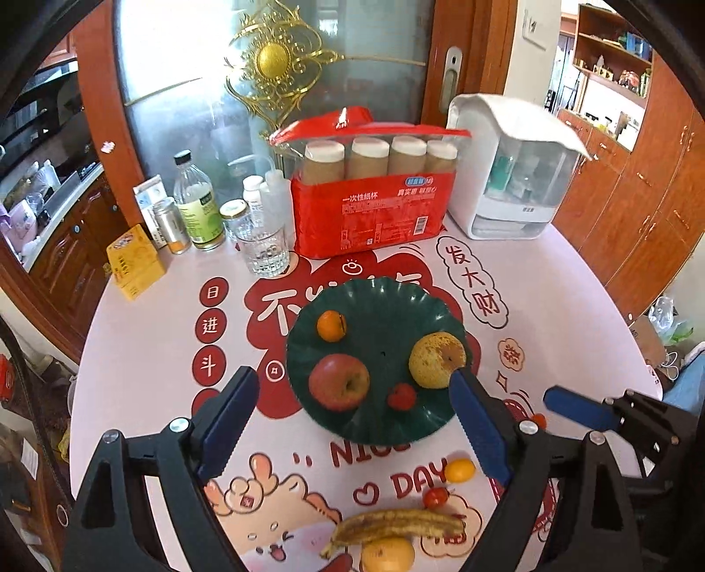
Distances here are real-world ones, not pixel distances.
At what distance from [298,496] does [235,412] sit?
239 mm

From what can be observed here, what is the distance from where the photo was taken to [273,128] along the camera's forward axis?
43.9 cm

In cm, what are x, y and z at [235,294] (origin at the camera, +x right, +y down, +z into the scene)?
(-18.8, -0.6, 41.4)

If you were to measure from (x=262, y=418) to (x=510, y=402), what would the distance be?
0.332 m

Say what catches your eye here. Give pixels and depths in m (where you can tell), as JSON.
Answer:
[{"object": "green plate", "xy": [379, 304], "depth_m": 0.392}, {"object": "orange", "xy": [388, 555]}, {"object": "cherry tomato", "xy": [435, 497], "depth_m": 0.226}, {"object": "mandarin", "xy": [332, 326], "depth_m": 0.340}, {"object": "speckled pear", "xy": [436, 361], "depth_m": 0.287}, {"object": "water glass", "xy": [265, 255]}]

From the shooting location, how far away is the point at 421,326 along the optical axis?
1.229ft

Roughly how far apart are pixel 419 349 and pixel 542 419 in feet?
0.688

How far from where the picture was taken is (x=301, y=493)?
0.800 ft

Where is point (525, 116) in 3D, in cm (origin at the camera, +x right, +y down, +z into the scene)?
(30.0, -31.3, 31.2)

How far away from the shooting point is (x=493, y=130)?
1.089ft

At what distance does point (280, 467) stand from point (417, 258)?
39.8 cm

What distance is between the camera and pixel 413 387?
0.323 metres

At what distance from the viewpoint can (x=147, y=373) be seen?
31.5cm

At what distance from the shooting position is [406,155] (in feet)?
1.185

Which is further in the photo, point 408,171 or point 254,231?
point 254,231

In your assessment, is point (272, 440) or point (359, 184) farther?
point (359, 184)

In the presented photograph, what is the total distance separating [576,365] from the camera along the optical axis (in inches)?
13.48
